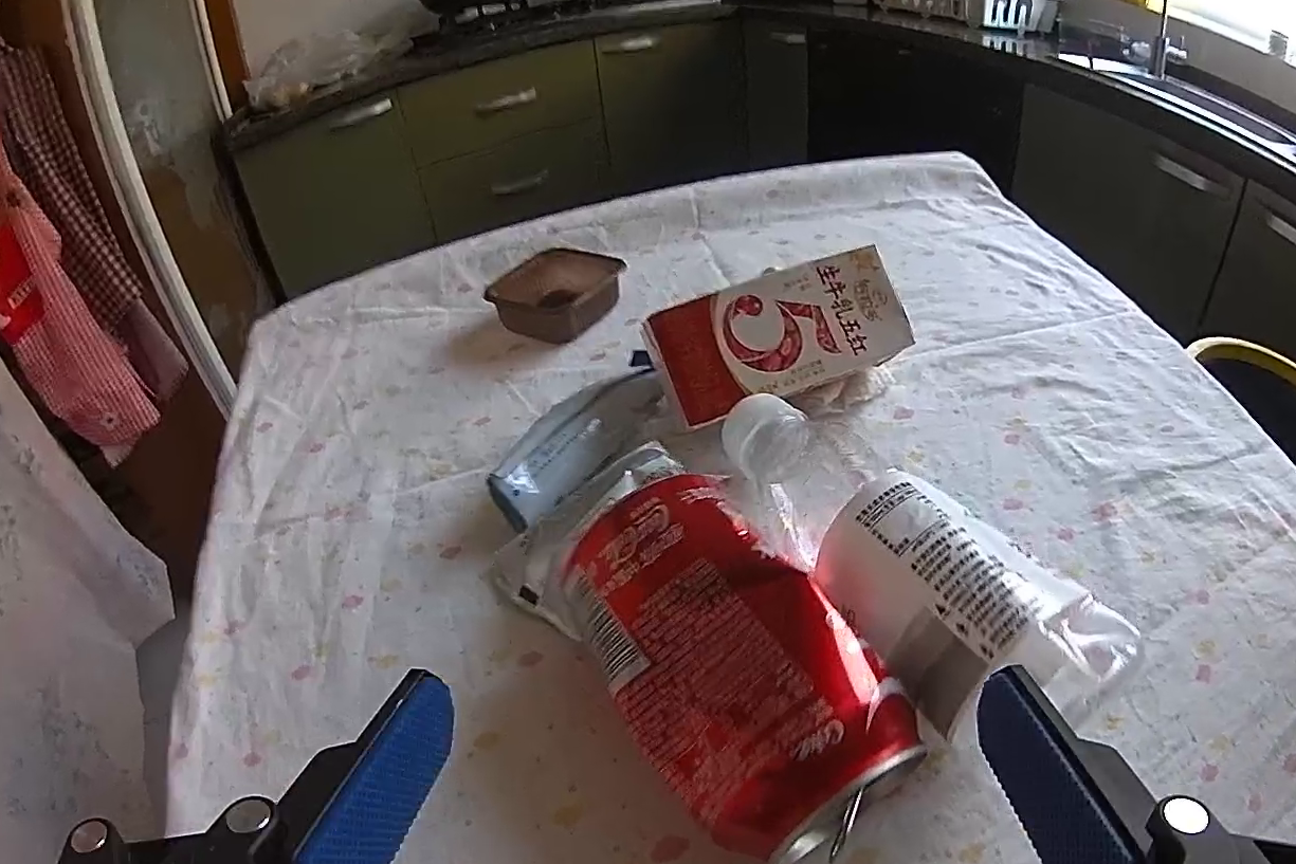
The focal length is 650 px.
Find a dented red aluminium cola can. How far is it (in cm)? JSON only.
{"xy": [745, 688], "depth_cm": 15.8}
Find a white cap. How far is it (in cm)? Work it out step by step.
Pixel: (763, 436)
Endpoints: (736, 466), (793, 408)
Size in the image = √((793 - 736)² + (466 - 408)²) = 81 px
True size ≈ 3.2 cm
Distance from the camera = focal length × true size / size in the image = 650 × 3.2 / 81 = 25.7 cm
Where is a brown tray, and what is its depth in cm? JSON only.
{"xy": [551, 297], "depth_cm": 36.7}
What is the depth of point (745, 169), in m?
1.61
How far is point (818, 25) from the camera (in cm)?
110.9
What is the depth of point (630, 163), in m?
1.47
